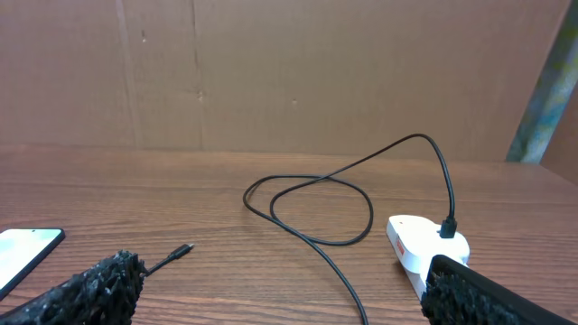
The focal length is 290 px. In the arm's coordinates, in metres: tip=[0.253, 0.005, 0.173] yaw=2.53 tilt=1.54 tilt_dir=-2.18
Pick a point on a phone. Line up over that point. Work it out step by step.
Phone: at (27, 244)
Where the gripper would land: below the picture
Offset right in the picture ≈ -0.305 m
Offset up in the picture ≈ 0.195 m
Picture right, in the arm's axes = (cos(yaw), sin(yaw)) = (cos(2.53), sin(2.53)) = (-0.819, 0.574)
Picture up, in the arm's axes = (-sin(yaw), cos(yaw)) = (-0.574, -0.819)
Move = offset right * picture right + offset up * picture up = -0.305 * (-0.819, 0.574) + 0.195 * (-0.574, -0.819) = (0.138, -0.335) m
New position = tip + move = (0.253, 0.005) + (0.138, -0.335) = (0.391, -0.330) m
Distance to move = sqrt(0.138^2 + (-0.335)^2) = 0.362 m
Lined up already (within 0.02 m)? 0.362 >= 0.02, so no
